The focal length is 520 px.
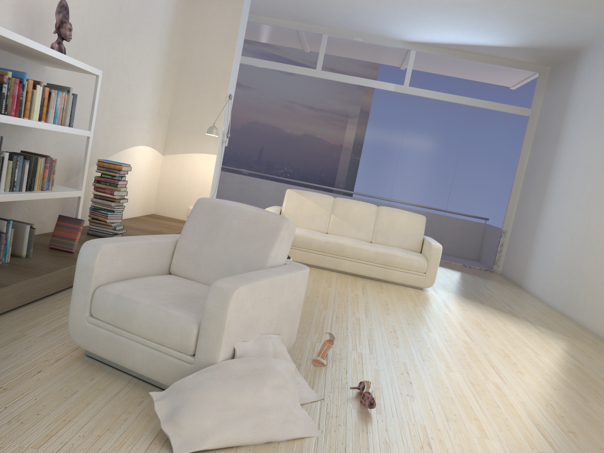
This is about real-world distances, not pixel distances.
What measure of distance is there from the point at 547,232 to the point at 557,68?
9.36 feet

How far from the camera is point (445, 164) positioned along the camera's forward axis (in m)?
9.09

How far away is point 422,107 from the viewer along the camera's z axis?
903 cm

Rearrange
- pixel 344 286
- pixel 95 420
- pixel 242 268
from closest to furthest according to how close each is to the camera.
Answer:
pixel 95 420 < pixel 242 268 < pixel 344 286

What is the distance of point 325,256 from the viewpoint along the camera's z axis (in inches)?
245

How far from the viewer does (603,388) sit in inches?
148

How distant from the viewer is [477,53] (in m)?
8.79

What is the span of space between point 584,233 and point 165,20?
5.58m

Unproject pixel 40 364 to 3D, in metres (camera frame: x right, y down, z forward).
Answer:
(-1.21, 0.64, 2.43)

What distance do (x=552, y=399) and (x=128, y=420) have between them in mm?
2610

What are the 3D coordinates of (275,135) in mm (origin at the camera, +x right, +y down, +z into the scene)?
(-747, -2538, 14567)

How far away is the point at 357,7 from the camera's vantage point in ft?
25.0

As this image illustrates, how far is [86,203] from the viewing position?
510cm

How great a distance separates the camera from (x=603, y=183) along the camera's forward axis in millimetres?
6102

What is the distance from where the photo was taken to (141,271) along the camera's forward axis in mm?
2862

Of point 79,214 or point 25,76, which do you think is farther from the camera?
point 79,214

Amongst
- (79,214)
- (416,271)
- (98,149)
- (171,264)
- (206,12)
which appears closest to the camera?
(171,264)

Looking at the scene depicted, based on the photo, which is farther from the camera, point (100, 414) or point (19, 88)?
point (19, 88)

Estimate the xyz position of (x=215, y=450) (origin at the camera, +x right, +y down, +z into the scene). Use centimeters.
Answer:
(-33, 86, 202)

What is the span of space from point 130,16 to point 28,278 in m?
3.16

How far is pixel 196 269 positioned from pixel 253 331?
0.65 metres

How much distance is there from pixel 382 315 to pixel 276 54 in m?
11.5

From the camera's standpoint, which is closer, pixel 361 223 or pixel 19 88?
pixel 19 88
